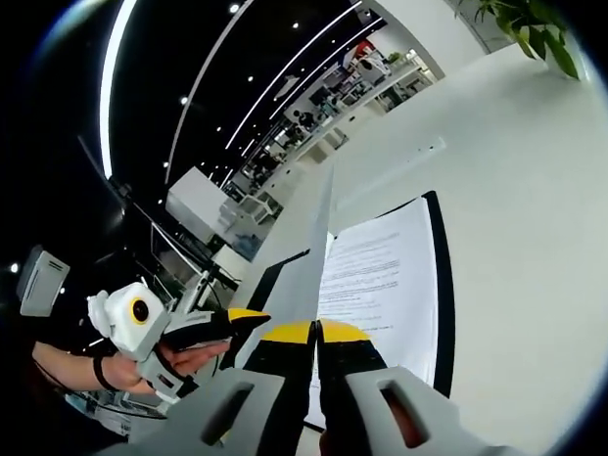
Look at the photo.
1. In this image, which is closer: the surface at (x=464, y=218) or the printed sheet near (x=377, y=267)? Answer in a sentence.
The surface at (x=464, y=218) is nearer.
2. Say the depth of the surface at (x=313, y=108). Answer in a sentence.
The camera is 16.9 feet from the surface at (x=313, y=108).
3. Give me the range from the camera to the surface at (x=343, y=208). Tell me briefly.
About 1.5 feet.
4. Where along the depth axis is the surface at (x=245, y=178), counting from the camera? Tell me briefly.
Somewhere near 17.4 feet.
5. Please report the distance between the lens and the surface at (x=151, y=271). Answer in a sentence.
It's 4.3 feet away.
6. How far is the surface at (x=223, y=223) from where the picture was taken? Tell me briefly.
Maybe 14.2 feet.
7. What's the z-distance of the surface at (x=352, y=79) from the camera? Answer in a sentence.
I'd say 12.9 feet.
